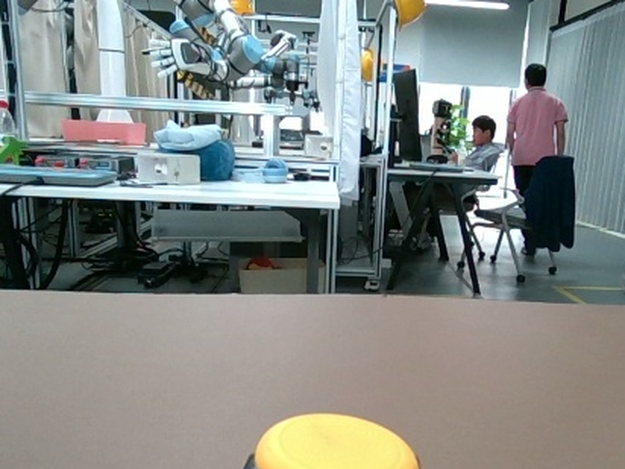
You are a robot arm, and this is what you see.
Give the 3D distance separating the spot at [255, 442] and the button at [336, 468]. Use metres. 0.198 m
Which is further off, the button at [336, 468] or the spot at [492, 349]? the spot at [492, 349]
Guess how far the spot at [187, 223] is from the lens. Use metres. 2.230 m
